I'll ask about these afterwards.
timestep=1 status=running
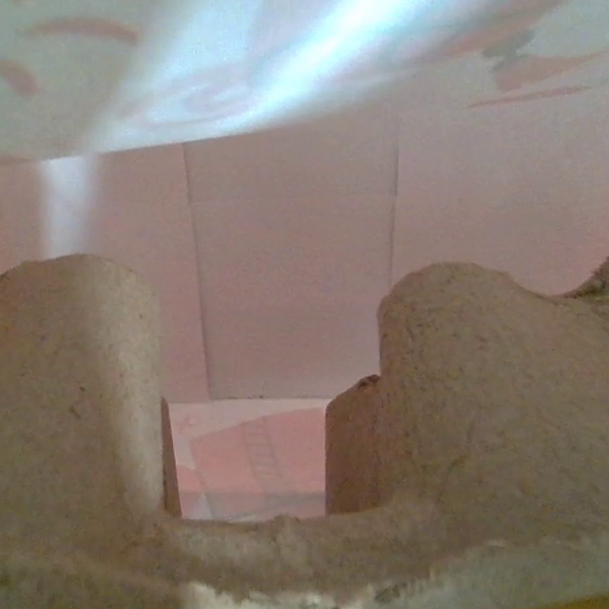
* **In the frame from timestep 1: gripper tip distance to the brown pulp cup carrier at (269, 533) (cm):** 3
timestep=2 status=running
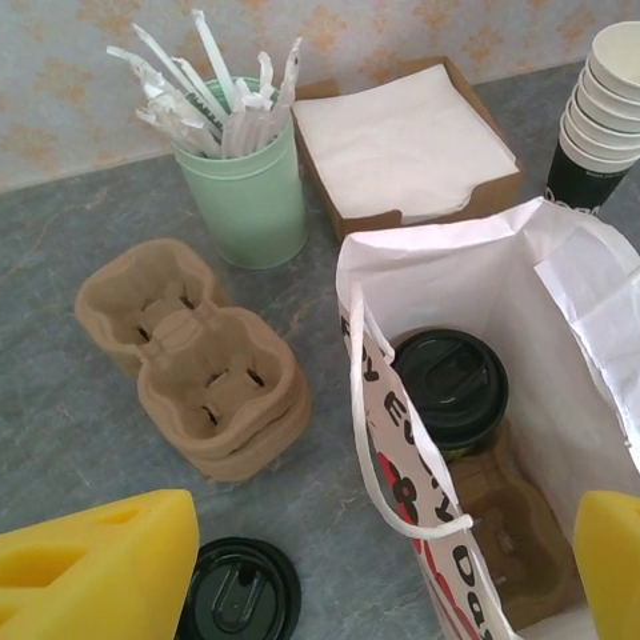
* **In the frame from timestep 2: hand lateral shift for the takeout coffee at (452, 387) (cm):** right: 5
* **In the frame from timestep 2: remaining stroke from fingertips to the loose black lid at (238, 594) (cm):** 18
